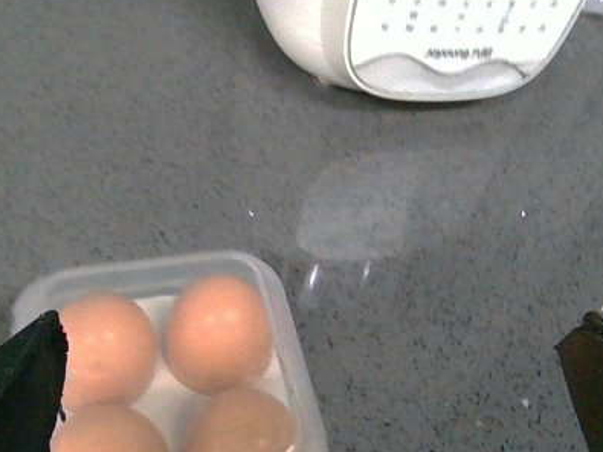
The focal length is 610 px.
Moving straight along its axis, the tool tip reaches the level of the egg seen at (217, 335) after eight centimetres.
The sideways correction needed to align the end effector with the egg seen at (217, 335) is two centimetres to the left.
